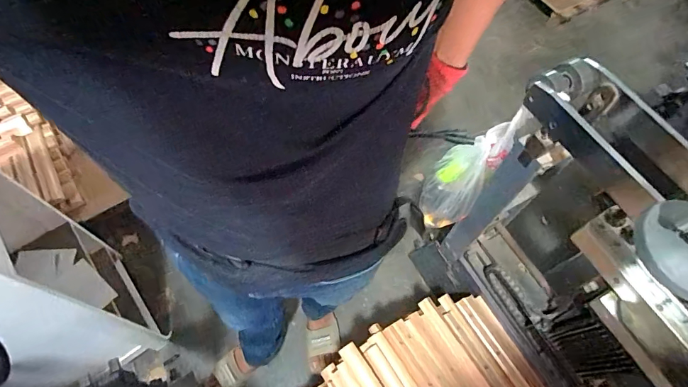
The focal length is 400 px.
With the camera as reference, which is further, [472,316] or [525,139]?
[472,316]

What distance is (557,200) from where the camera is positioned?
143.7 centimetres

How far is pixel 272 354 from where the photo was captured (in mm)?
1171

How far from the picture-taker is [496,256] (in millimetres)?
910

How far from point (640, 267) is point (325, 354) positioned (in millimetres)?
895

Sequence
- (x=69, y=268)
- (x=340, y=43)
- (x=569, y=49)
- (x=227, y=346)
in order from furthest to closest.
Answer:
(x=569, y=49) > (x=227, y=346) > (x=69, y=268) > (x=340, y=43)

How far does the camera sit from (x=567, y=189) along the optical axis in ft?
4.64

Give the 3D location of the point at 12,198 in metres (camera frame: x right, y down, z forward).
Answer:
(-0.821, 0.011, 0.997)

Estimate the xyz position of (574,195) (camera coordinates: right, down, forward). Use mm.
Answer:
(801, 9, 1398)

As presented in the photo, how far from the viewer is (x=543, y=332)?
0.79 metres

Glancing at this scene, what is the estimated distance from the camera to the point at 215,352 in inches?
50.65

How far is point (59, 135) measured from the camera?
1353mm

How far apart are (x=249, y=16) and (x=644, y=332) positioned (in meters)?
0.69

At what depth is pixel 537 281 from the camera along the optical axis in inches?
34.59

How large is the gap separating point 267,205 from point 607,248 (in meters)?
0.54

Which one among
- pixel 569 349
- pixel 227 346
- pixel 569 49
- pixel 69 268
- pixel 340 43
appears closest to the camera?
pixel 340 43

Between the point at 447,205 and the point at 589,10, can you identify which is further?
the point at 589,10

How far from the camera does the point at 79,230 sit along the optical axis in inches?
43.13

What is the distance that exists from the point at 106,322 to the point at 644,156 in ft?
3.54

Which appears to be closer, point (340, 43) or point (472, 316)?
point (340, 43)

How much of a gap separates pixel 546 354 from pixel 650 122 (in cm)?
50.7

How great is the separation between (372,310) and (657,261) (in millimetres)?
1004

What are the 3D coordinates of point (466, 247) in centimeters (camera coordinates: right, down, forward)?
(28.1, 12.3, 92.7)
